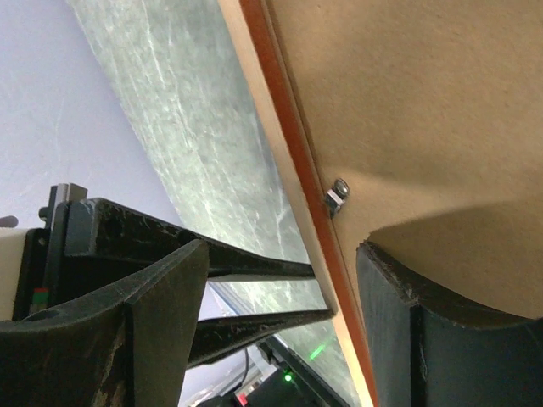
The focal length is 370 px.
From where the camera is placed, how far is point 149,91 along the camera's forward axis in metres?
0.335

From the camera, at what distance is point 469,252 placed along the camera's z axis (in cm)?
10.1

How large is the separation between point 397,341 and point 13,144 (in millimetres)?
519

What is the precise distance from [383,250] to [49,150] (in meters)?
0.484

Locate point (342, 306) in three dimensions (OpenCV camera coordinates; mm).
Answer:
(35, 51, 180)

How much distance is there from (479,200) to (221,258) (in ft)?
0.373

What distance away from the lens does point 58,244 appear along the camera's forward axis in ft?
0.445

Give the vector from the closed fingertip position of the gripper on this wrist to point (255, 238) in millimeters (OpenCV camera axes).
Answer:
(-17, 11, 158)

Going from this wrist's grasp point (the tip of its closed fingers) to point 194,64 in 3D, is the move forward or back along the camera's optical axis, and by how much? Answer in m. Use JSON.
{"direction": "forward", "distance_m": 0.073}

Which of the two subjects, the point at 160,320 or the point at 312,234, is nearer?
the point at 160,320

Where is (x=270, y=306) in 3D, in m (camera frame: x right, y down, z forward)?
(-0.001, 0.110, 0.396)

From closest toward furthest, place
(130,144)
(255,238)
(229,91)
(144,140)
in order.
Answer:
(229,91), (255,238), (144,140), (130,144)

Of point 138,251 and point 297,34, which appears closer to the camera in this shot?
point 297,34

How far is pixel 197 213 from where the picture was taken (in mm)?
450

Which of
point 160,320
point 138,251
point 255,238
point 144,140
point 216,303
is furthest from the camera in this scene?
point 216,303

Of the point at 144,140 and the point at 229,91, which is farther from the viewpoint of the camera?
the point at 144,140

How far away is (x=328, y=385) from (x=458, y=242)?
1.035ft

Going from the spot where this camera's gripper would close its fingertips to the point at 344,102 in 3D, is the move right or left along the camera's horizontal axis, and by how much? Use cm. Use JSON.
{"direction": "right", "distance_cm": 1.8}

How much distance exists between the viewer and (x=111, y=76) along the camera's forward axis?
0.444m

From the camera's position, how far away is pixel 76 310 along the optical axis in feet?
0.261

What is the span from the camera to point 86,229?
0.134 m

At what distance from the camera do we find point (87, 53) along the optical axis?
47.5 cm

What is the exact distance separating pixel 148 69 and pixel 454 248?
28.2cm

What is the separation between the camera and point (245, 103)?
0.635 ft

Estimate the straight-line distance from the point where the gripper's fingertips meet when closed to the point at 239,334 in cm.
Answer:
4.7

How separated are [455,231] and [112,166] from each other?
0.513 metres

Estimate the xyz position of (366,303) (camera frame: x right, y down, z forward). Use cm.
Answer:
(3.3, 3.5, 12.8)
